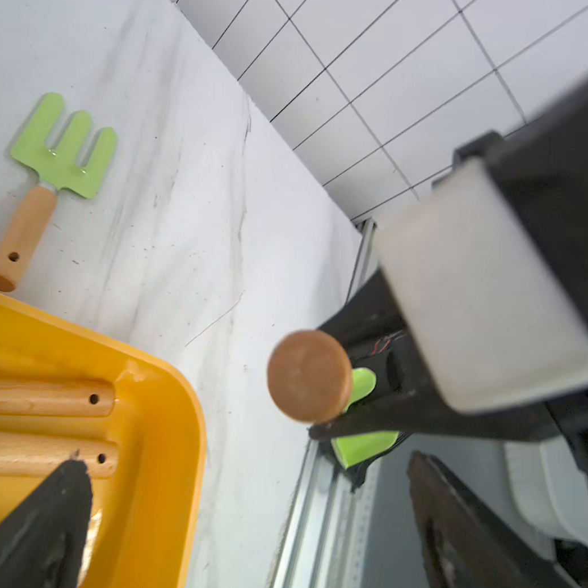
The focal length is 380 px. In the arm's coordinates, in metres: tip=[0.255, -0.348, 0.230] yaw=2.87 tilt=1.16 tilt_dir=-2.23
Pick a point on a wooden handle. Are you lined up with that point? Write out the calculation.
Wooden handle: at (11, 398)
Where the gripper would land if it went straight down: (13, 489)
Offset right in the image ~ -0.019 m
Offset up in the image ~ 0.045 m
Image right, in the arm's axes = (cos(yaw), sin(yaw)) = (cos(2.87), sin(2.87)) = (-0.963, 0.268)
Image up, in the arm's axes = (-sin(yaw), cos(yaw)) = (-0.268, -0.963)
Move = offset right * image right + offset up * image up = -0.019 * (-0.963, 0.268) + 0.045 * (-0.268, -0.963) = (0.006, -0.048) m
New position = tip + move = (0.255, -0.348) + (0.006, -0.048) = (0.261, -0.396) m
Length of the move = sqrt(0.006**2 + (-0.048)**2) = 0.048 m
Lined up (within 0.02 m)? 0.048 >= 0.02, so no
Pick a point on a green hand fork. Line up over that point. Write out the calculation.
Green hand fork: at (56, 166)
Where the gripper would land if it went straight down: (13, 489)
Offset right in the image ~ -0.030 m (measured parallel to the ground, though from here the point appears right of the landing spot)
Offset up in the image ~ 0.223 m
Image right, in the arm's axes = (cos(yaw), sin(yaw)) = (cos(2.87), sin(2.87)) = (-0.963, 0.268)
Image up, in the arm's axes = (-sin(yaw), cos(yaw)) = (-0.268, -0.963)
Move = offset right * image right + offset up * image up = -0.030 * (-0.963, 0.268) + 0.223 * (-0.268, -0.963) = (-0.031, -0.223) m
New position = tip + move = (0.255, -0.348) + (-0.031, -0.223) = (0.224, -0.571) m
Length of the move = sqrt((-0.031)**2 + (-0.223)**2) = 0.225 m
Lined up already (within 0.02 m)? 0.225 >= 0.02, so no
